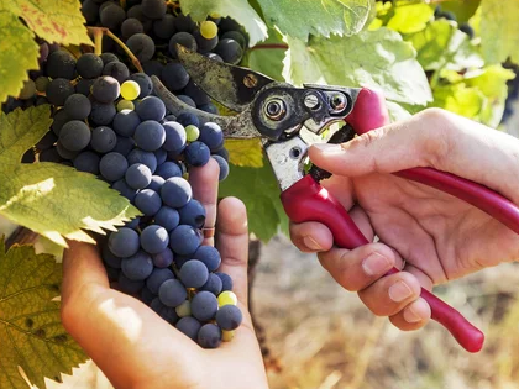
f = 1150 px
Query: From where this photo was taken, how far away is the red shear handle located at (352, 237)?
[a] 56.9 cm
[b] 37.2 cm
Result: [a]
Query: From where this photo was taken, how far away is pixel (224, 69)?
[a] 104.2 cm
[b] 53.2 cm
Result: [b]
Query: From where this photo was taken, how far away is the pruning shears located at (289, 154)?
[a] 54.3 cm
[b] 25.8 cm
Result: [a]
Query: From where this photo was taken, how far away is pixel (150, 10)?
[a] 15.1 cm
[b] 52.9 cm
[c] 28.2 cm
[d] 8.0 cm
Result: [b]
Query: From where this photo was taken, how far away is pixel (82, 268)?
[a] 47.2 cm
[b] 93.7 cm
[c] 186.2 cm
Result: [a]
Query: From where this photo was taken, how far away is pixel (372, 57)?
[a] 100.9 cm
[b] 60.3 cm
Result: [b]
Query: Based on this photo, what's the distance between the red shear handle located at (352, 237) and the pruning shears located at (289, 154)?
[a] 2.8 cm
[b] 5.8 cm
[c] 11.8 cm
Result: [b]
